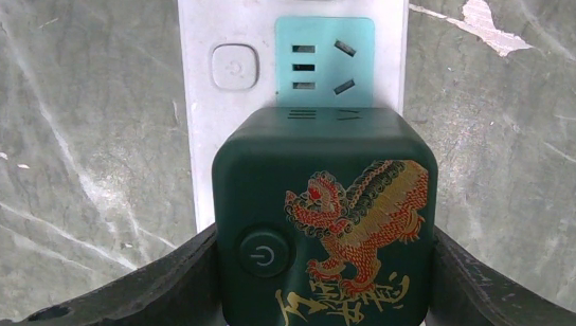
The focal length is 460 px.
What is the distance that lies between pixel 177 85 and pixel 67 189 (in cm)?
6.9

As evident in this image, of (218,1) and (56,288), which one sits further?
(56,288)

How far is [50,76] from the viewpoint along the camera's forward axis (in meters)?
0.200

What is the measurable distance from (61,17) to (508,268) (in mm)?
223

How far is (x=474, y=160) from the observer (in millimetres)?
195

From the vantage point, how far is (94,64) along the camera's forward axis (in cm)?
19.7

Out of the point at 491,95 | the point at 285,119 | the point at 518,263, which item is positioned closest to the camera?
the point at 285,119

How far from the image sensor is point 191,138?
17.2cm

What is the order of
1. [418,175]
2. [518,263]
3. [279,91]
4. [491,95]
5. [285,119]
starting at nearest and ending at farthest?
[418,175] → [285,119] → [279,91] → [491,95] → [518,263]

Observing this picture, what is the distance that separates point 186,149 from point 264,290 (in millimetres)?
101

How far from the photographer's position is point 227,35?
16.0 cm

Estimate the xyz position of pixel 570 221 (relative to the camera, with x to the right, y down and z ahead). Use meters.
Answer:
(0.134, 0.028, 0.200)

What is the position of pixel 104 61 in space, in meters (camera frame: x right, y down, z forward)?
(-0.073, -0.041, 0.197)

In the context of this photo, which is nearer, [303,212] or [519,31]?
[303,212]

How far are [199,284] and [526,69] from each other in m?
0.157

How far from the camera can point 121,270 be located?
222 millimetres

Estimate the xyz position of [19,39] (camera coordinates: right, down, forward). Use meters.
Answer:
(-0.105, -0.049, 0.197)

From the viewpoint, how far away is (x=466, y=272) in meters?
0.094

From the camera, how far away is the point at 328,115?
0.143m

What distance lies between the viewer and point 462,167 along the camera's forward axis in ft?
0.645

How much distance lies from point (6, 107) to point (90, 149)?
3.6cm

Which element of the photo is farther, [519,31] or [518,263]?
[518,263]

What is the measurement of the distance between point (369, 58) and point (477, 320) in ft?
0.334
